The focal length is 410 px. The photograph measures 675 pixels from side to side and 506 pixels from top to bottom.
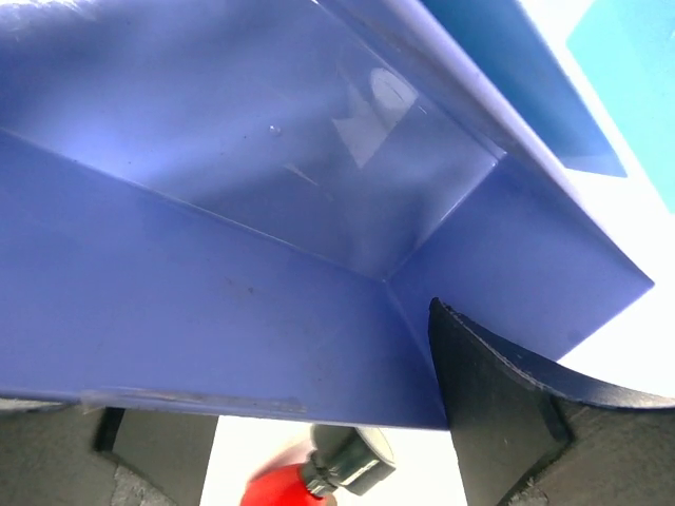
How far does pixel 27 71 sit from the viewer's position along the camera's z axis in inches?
3.65

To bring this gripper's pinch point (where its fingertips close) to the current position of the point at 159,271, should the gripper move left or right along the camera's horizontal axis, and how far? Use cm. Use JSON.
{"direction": "left", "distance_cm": 3.9}

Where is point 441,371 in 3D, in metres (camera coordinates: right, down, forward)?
(0.034, 0.038, 0.133)

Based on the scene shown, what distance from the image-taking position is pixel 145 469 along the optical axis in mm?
80

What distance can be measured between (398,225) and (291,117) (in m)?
0.056

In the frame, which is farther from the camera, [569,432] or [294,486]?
[294,486]

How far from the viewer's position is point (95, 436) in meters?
0.064

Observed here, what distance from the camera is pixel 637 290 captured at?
0.348 ft

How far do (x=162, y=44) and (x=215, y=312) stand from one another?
6.6 centimetres

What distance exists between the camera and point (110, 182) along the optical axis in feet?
0.352

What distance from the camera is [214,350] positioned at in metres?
0.088

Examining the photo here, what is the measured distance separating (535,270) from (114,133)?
12.5 cm

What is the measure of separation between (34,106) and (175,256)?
4.8 centimetres

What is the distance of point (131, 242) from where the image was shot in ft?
0.314

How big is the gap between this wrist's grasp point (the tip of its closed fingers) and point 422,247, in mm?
43

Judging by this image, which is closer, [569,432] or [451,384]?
[569,432]

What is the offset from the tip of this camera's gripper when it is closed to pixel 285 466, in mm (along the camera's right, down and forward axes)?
(-25, 91, 66)

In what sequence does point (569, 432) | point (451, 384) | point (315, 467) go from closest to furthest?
point (569, 432)
point (451, 384)
point (315, 467)

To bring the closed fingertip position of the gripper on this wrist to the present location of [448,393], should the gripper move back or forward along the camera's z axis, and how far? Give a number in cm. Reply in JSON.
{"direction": "back", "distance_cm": 2.4}

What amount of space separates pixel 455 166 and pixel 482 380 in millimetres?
77

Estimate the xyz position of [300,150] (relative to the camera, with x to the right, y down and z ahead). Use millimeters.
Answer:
(-11, -31, 124)

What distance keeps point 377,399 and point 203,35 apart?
0.103m

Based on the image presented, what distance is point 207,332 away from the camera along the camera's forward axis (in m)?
0.090

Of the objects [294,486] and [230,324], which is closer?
[230,324]

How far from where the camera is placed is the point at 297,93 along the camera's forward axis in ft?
0.377

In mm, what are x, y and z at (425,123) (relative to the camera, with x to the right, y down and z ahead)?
(29, -41, 131)

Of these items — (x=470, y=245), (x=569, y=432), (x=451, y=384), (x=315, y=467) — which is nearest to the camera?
(x=569, y=432)
